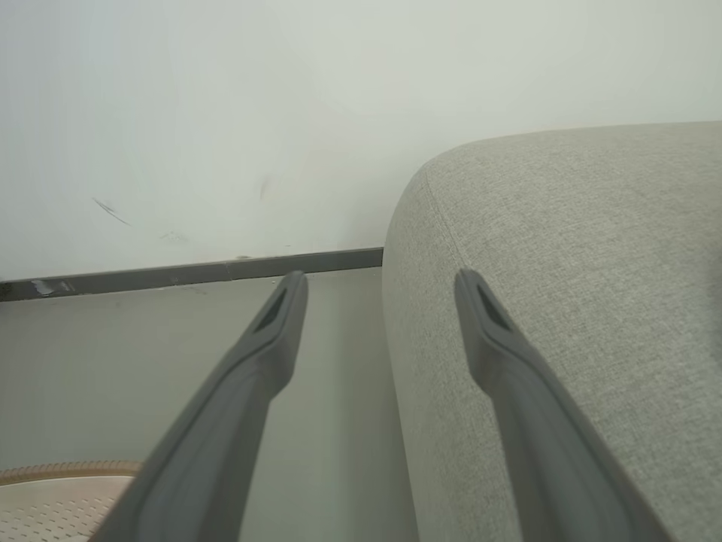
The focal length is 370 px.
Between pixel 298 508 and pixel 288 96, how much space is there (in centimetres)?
53.8

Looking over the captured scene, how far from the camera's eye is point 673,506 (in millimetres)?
121

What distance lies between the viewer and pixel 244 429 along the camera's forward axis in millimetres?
71

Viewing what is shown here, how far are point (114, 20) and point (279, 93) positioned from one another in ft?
0.713

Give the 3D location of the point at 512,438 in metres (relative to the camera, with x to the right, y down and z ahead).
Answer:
(0.029, 0.032, 0.072)

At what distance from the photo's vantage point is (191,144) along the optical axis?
571mm

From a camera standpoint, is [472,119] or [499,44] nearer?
[499,44]

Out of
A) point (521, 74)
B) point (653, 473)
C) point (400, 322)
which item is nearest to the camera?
point (653, 473)

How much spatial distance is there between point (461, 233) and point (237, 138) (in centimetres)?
44.0

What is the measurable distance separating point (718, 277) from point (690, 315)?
0.030 metres

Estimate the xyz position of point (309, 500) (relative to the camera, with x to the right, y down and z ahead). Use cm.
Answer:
(-6.0, 27.3, 44.5)

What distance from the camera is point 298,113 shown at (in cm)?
55.3

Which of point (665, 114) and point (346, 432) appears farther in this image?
point (665, 114)

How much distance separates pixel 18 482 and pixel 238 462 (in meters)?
0.426

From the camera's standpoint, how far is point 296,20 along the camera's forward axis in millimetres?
474

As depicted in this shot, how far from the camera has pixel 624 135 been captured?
1.018 feet

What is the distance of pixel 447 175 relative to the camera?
1.047 feet

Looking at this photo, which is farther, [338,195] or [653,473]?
[338,195]

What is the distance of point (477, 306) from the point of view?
0.308 feet

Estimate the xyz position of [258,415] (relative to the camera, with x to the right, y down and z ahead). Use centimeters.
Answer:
(-2.1, 3.0, 7.7)

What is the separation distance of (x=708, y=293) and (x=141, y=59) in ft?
2.055

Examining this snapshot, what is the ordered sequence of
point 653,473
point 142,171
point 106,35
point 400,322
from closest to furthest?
point 653,473 → point 400,322 → point 106,35 → point 142,171

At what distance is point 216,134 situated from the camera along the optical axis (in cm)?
56.4
